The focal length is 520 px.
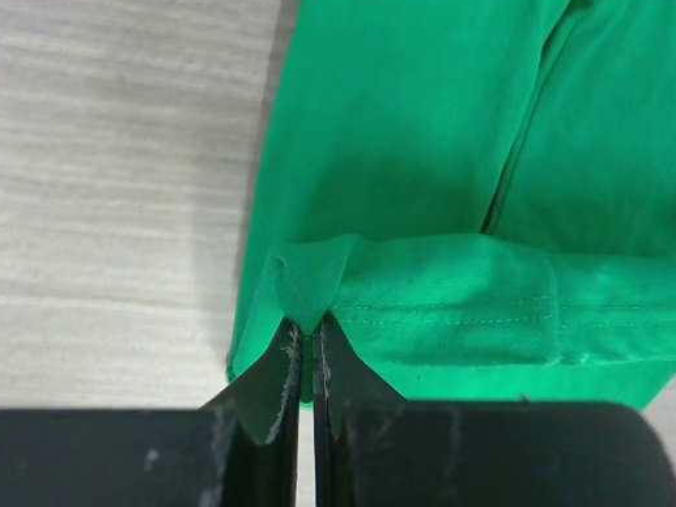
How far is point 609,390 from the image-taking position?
10.70 inches

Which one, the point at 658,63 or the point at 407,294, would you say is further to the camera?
the point at 658,63

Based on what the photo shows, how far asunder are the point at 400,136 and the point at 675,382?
0.23 m

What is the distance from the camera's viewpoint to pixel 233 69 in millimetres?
190

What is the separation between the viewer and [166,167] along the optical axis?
0.20 meters

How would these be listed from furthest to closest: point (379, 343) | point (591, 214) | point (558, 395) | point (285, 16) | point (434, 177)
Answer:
point (558, 395)
point (591, 214)
point (434, 177)
point (285, 16)
point (379, 343)

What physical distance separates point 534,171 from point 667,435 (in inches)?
8.23

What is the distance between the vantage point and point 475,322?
0.16 m

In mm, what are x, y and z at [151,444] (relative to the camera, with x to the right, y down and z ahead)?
(-12, 12, 32)

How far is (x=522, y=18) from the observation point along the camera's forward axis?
0.630ft

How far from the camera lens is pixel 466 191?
0.22 meters

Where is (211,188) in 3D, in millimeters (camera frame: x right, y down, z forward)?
(-52, -26, 207)

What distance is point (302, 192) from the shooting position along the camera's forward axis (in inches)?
8.13

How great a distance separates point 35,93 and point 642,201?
25.6 centimetres

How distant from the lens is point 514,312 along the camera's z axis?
0.544 feet

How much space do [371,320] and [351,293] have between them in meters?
0.01

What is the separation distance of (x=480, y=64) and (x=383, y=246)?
86mm

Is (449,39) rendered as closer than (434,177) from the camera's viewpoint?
Yes

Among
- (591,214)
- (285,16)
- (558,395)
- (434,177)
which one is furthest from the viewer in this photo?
(558,395)

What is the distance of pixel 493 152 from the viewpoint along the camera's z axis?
0.21 m

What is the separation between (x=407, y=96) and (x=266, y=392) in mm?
145

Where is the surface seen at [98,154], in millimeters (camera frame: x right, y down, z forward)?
(-92, -38, 195)

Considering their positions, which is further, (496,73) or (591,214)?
(591,214)
